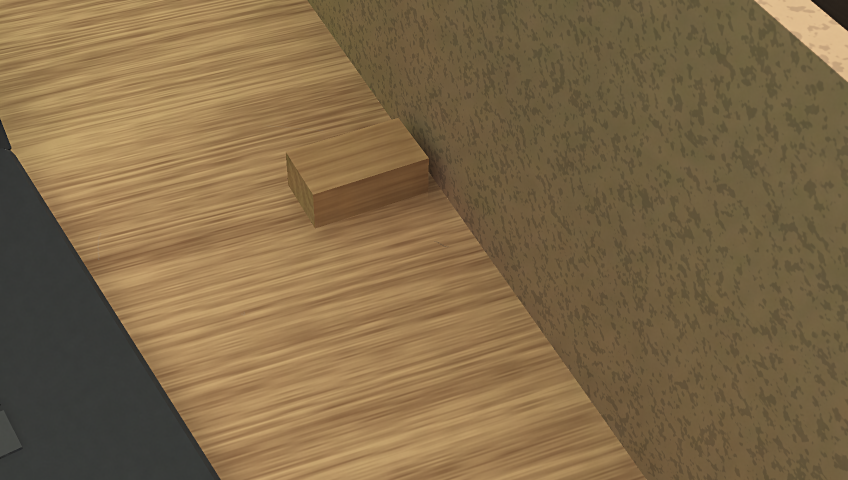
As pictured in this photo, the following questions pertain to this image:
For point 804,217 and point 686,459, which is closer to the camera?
point 804,217

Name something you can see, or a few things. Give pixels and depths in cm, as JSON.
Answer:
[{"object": "block", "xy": [357, 172], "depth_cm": 45.3}]

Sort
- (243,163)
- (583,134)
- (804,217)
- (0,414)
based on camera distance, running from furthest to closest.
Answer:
(243,163) > (0,414) > (583,134) > (804,217)

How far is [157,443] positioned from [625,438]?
0.141m

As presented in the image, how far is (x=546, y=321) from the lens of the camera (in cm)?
41.6

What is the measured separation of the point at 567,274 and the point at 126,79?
0.223 meters

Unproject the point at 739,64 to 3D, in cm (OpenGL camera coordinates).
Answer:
(6.9, 3.8, -27.4)

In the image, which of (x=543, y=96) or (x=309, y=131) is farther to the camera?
(x=309, y=131)

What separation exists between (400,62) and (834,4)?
0.510 ft

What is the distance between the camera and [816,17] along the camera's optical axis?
0.259m

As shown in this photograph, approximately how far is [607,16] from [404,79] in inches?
6.39

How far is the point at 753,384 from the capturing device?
0.308 metres

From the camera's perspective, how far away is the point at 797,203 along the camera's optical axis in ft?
0.886

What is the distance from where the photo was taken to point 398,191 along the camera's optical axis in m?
0.464

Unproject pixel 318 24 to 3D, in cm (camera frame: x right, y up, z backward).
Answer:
(-4.6, 9.3, -54.7)

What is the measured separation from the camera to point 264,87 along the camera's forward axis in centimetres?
51.5

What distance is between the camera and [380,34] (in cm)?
48.4

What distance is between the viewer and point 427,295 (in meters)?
0.434
